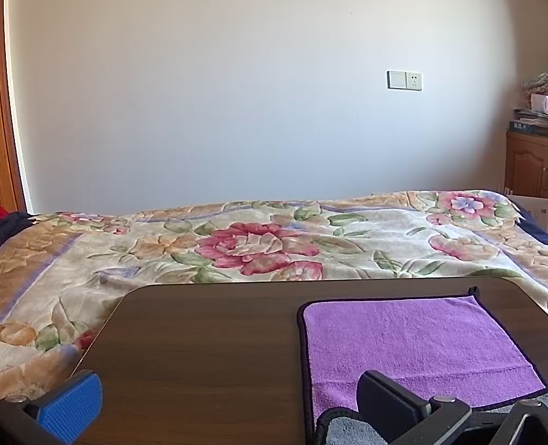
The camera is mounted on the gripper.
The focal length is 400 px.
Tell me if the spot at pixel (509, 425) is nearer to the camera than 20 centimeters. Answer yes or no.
Yes.
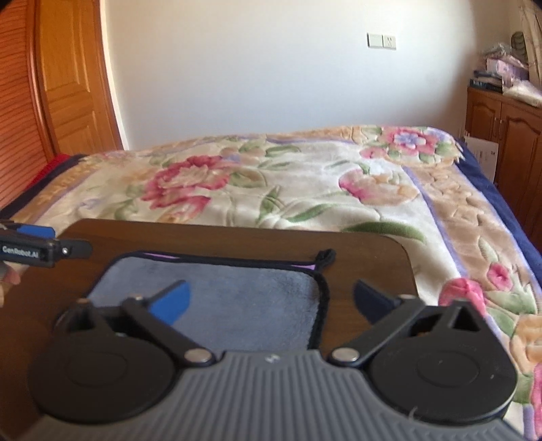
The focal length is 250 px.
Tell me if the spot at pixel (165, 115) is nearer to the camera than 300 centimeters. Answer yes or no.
Yes.
